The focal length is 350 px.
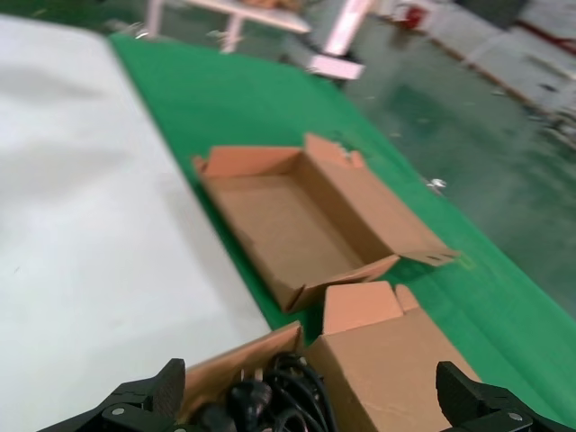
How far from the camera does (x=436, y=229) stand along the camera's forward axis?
69.7 cm

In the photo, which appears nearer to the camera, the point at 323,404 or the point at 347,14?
the point at 323,404

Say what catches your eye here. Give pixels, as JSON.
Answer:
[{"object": "cords", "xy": [288, 396]}]

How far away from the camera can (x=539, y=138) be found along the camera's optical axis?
526.3 cm

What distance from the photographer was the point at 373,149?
0.854m

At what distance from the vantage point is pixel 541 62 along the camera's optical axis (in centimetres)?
548.1

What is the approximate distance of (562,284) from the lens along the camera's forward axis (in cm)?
256.6

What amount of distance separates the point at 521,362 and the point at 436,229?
268 millimetres

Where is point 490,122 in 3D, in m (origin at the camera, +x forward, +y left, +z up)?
(4.883, -2.795, 1.333)

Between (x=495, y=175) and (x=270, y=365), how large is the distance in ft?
13.421

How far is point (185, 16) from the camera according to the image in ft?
10.526

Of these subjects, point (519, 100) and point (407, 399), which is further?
point (519, 100)

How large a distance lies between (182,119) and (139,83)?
0.121 m

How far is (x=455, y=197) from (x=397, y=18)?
459.2 centimetres

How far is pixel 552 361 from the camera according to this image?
1.766 feet

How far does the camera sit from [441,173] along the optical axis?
315.2 cm

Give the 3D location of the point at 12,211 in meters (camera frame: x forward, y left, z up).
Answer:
(0.356, 0.284, 0.007)

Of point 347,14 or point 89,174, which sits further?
point 347,14
